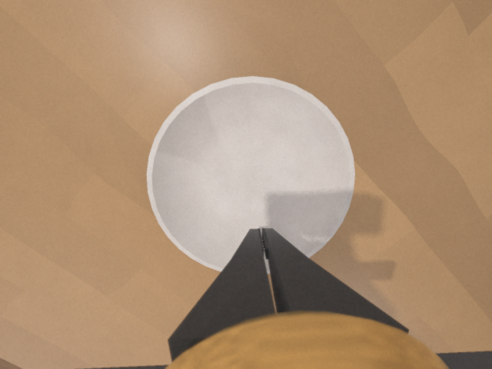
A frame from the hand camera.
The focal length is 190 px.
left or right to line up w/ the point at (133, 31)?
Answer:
Left
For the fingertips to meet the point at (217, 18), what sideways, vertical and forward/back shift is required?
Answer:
25 millimeters to the left, 123 millimeters up, 23 millimeters forward
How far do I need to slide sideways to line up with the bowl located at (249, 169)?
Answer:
7 millimeters to the left
